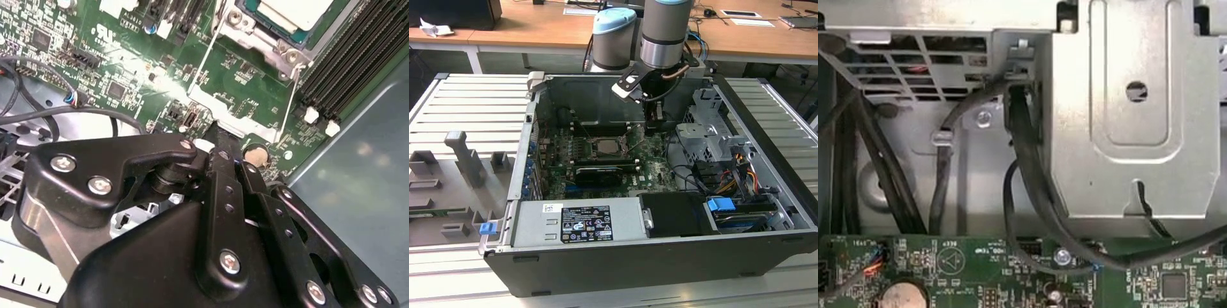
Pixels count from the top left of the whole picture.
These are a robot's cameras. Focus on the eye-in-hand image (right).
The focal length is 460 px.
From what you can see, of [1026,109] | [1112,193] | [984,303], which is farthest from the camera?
[984,303]

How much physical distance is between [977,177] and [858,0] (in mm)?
108

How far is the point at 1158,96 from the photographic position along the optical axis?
0.133m

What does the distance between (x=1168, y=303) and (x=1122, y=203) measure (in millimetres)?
103

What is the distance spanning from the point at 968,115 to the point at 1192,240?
118 mm

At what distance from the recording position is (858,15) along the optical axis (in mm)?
132

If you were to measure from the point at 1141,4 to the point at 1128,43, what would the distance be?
0.012 meters

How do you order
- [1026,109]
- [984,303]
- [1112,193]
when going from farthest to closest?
[984,303], [1026,109], [1112,193]

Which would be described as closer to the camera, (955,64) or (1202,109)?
(1202,109)

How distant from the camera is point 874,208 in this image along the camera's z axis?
0.717 ft

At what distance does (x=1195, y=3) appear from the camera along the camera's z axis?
141mm

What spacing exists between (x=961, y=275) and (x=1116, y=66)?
11.8 cm

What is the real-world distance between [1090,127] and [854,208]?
136mm

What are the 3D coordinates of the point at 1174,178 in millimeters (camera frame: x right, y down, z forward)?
(43, 7, 131)

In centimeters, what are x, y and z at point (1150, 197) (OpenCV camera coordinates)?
(3.6, 1.2, 13.0)

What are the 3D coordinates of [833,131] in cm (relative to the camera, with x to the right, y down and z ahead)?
(-9.1, -1.1, 21.8)

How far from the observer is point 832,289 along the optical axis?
0.197m

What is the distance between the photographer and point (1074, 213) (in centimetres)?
12.8

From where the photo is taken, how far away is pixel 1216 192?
23.0 cm

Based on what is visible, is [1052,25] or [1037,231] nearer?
[1052,25]

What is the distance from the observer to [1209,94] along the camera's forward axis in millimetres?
135

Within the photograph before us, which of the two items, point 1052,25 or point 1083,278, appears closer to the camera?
point 1052,25

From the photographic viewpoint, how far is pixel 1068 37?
134mm
